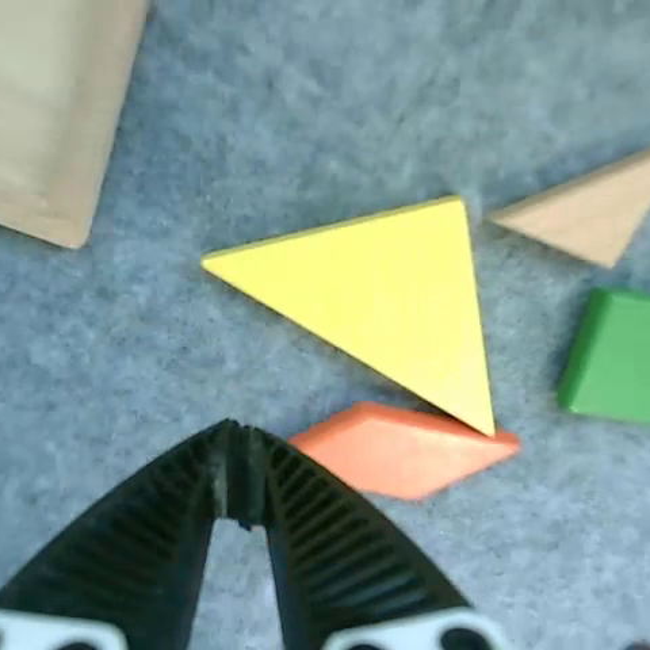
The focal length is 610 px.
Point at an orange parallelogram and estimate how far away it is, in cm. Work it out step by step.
Position in the image: (401, 451)
Endpoints: (298, 433), (484, 469)
Span in the image = sqrt((484 - 298)^2 + (469 - 433)^2) = 189 px
True span: about 5.5 cm
Distance = focal length * true span / span in the image = 610 * 5.5 / 189 = 17.8 cm
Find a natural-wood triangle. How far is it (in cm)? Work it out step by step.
Position in the image: (593, 209)
Endpoints: (585, 175), (619, 258)
Span in the image = sqrt((619 - 585)^2 + (258 - 175)^2) = 90 px
True span: about 2.3 cm
Distance = focal length * true span / span in the image = 610 * 2.3 / 90 = 15.6 cm
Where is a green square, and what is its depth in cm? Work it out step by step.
Position in the image: (634, 358)
Endpoints: (624, 420), (643, 294)
Span in the image = sqrt((643 - 624)^2 + (420 - 294)^2) = 127 px
True span: about 3.6 cm
Distance = focal length * true span / span in the image = 610 * 3.6 / 127 = 17.3 cm
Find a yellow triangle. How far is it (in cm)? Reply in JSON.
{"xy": [381, 305], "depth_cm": 16.0}
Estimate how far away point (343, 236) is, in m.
0.15
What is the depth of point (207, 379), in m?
0.18
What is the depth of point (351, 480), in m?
0.18
